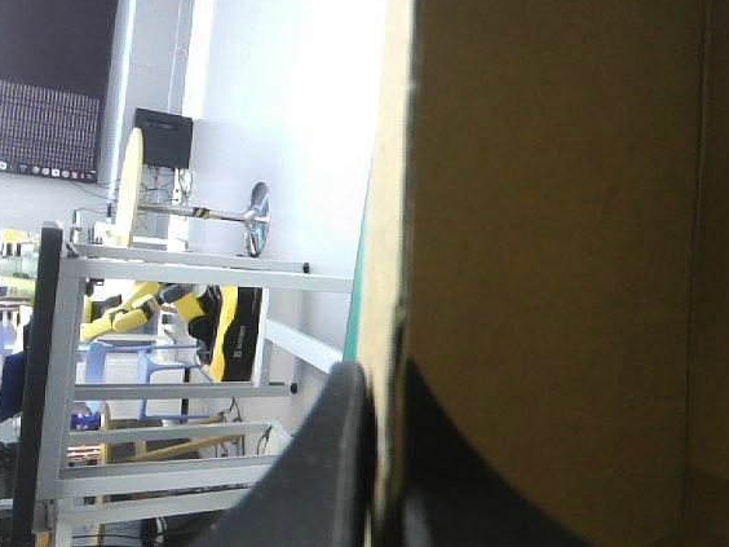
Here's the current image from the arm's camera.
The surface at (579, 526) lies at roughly 0.188 m from the camera.
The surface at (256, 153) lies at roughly 4.185 m from the camera.
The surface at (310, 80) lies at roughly 3.324 m from the camera.
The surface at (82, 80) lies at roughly 6.298 m from the camera.
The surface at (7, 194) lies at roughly 6.172 m from the camera.
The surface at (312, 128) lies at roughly 3.267 m from the camera.
